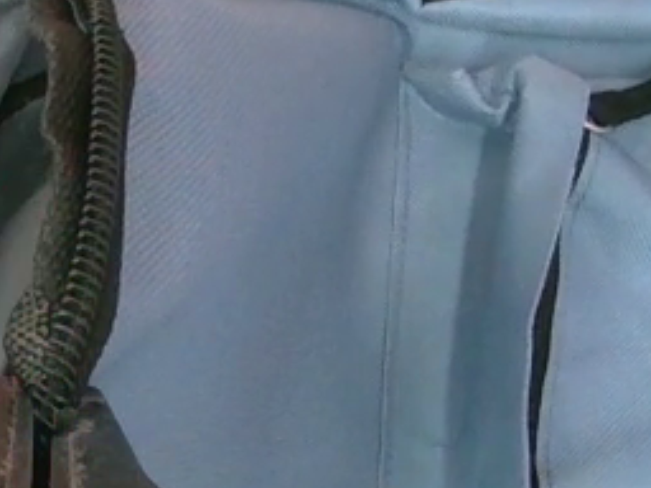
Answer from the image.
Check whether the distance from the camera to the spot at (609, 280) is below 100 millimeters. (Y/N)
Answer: N
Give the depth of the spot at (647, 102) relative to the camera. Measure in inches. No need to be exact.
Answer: 13 inches
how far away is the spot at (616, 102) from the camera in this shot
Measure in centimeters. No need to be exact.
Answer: 33 centimeters
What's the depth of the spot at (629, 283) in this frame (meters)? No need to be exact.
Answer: 0.34 meters
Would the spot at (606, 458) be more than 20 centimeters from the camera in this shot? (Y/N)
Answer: Y
